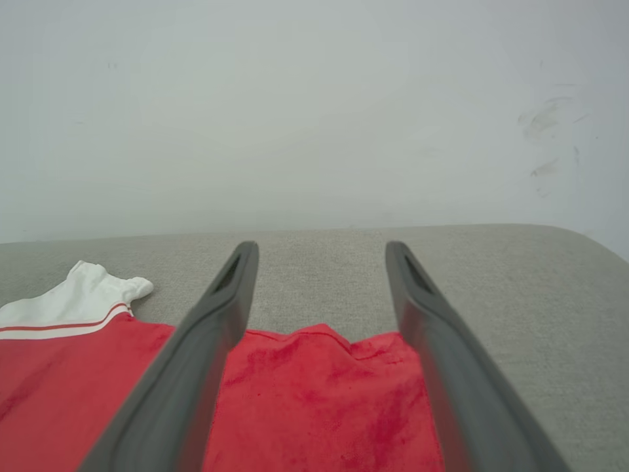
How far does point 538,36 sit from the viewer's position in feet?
1.549

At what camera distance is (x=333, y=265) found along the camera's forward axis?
0.372 m

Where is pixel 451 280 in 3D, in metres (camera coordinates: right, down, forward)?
(0.140, 0.046, 0.329)

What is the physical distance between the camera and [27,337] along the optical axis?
28.9 cm

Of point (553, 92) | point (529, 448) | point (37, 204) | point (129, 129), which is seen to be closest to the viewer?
point (529, 448)

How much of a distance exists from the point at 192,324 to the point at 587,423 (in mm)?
258

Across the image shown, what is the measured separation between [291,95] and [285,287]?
1.168 feet

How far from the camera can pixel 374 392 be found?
0.211m

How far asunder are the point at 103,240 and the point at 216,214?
8.18 inches

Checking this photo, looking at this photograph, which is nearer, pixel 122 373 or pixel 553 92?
pixel 122 373

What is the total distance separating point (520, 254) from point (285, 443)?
1.068 ft

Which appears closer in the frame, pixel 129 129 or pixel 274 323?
pixel 274 323

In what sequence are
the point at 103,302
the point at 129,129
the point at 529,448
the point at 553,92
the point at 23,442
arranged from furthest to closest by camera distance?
the point at 129,129 > the point at 553,92 > the point at 103,302 > the point at 23,442 > the point at 529,448

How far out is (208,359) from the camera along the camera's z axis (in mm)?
71

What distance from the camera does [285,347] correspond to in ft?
0.812

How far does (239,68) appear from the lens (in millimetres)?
531

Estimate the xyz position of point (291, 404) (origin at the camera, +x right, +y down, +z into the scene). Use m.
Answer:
(-0.015, 0.112, 0.214)

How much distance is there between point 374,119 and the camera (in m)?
0.549

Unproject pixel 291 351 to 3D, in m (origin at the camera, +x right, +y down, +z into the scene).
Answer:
(-0.017, 0.088, 0.246)

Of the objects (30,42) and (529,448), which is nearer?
(529,448)

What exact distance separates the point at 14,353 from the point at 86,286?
100 mm

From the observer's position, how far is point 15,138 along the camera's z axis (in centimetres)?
62.8

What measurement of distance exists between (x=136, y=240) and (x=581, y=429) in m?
0.548
